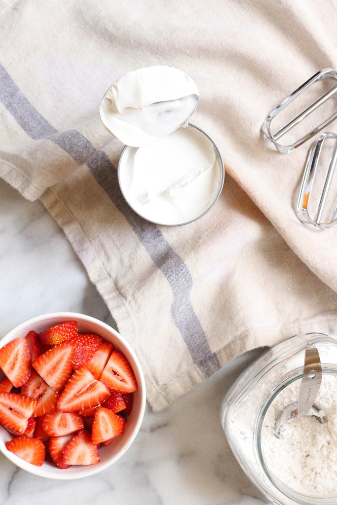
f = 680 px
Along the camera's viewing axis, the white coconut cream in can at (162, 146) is 20.5 inches out.
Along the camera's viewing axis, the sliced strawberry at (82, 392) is 19.5 inches out.
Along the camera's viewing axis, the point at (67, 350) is 19.4 inches out.
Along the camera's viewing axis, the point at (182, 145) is 20.6 inches out.
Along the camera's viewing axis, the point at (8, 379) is 19.8 inches out.
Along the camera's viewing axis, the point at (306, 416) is 21.2 inches out.
